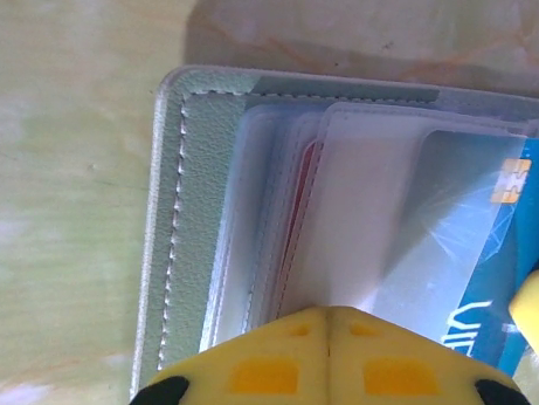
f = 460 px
How far past the fingertips, in the pointing direction, is the sleeve at [429, 212]? Give it in cm. Digits only.
=> 1.2
Lateral offset direction of the grey-blue stitched wallet at [174, 230] relative to the TCP: left or right?
=> left
Gripper-frame vertical error to the sleeve at [429, 212]? Give it in cm.
=> up by 1.5
